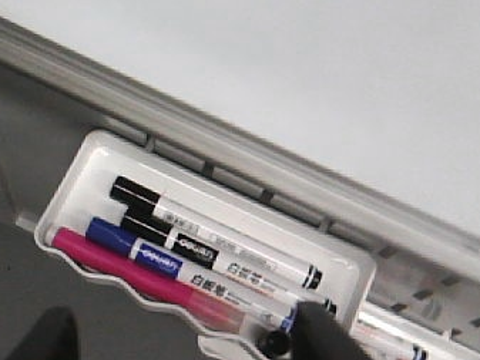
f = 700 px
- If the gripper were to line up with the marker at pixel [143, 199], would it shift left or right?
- Looks like left.
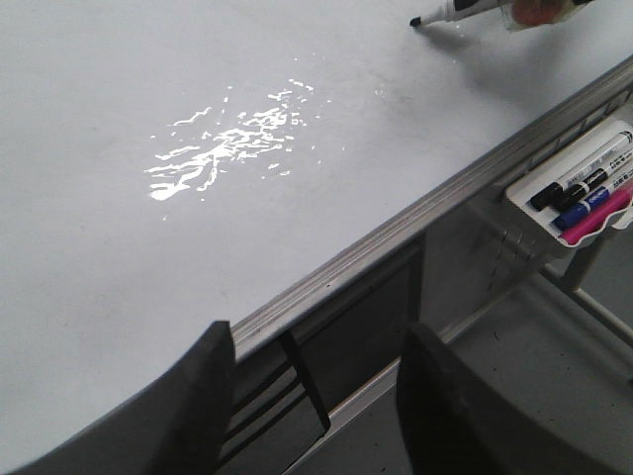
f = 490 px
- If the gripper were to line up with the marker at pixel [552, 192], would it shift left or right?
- Looks like right.
